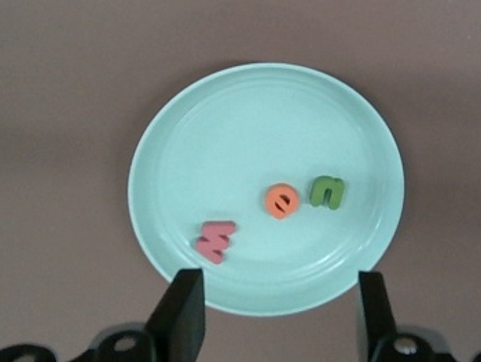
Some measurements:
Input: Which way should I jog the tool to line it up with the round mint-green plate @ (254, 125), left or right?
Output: Left
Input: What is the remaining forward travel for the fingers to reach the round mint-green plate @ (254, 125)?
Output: 23.0 centimeters
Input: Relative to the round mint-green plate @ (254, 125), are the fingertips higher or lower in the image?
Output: Lower
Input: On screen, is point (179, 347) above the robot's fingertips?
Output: No
